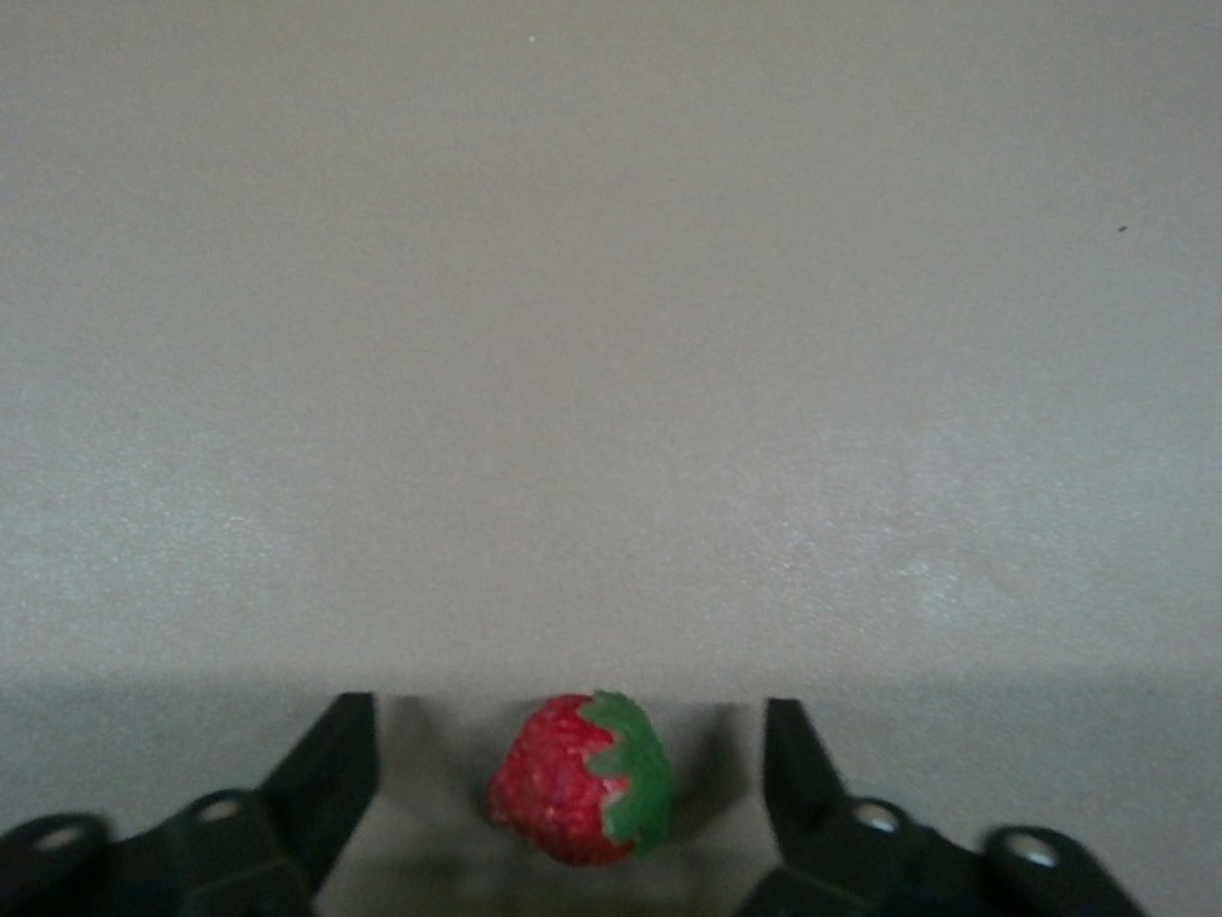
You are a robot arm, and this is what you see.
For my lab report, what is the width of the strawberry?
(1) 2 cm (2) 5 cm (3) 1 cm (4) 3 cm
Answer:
(4) 3 cm
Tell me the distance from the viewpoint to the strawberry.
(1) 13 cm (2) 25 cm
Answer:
(1) 13 cm
